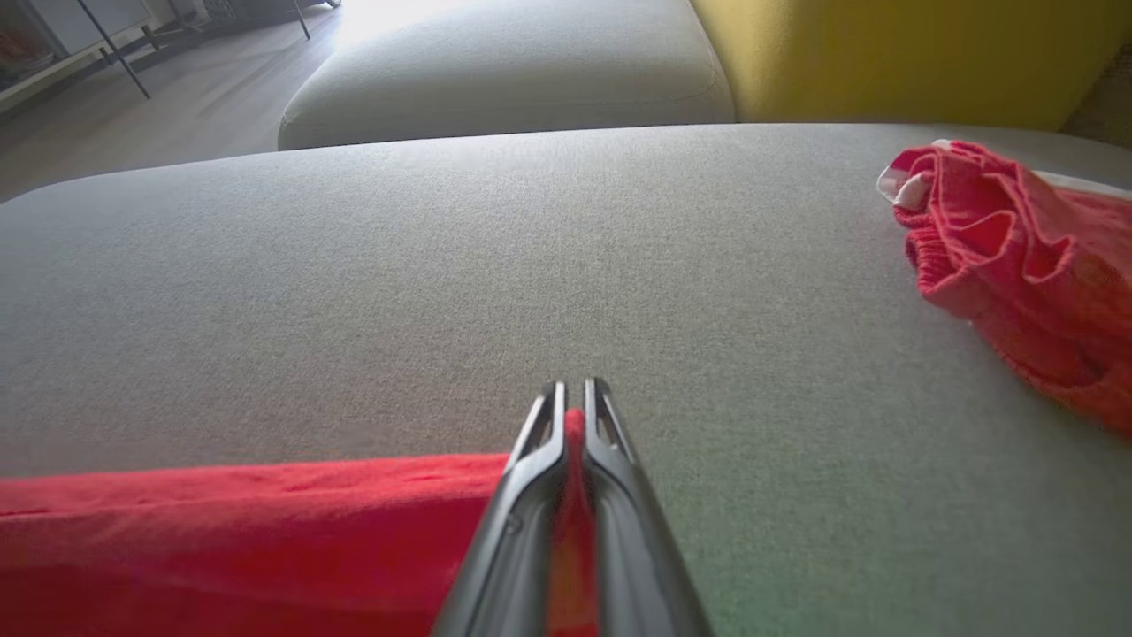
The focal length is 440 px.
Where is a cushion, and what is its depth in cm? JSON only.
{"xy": [505, 65], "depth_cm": 50.5}
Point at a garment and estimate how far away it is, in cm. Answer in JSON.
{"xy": [1015, 244], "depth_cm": 14.6}
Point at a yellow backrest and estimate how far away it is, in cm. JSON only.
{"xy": [992, 63], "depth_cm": 35.9}
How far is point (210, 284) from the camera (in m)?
0.235
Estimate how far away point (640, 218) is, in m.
0.242
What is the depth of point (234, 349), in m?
0.202
